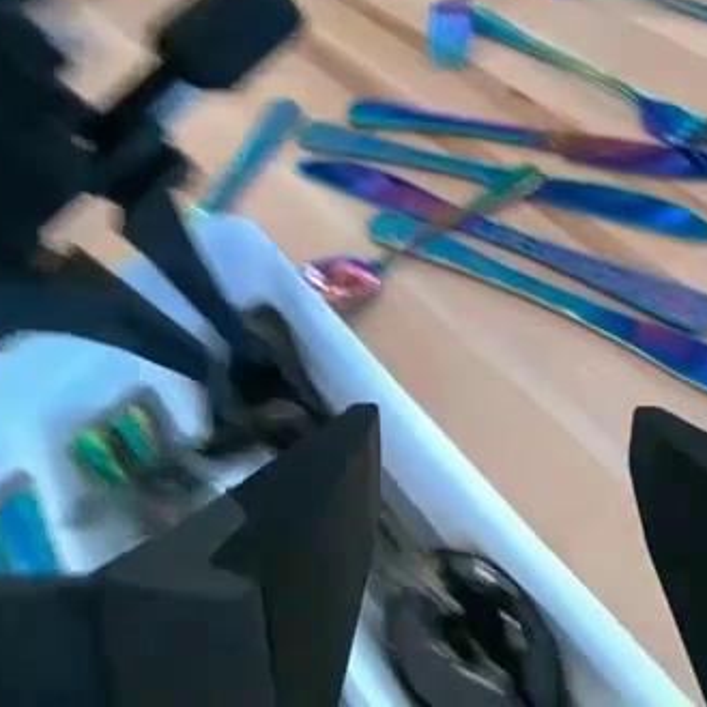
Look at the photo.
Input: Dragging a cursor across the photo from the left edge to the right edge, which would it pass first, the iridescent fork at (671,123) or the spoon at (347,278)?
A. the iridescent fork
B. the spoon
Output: B.
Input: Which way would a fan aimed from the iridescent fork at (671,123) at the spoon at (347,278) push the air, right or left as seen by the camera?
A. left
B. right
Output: A.
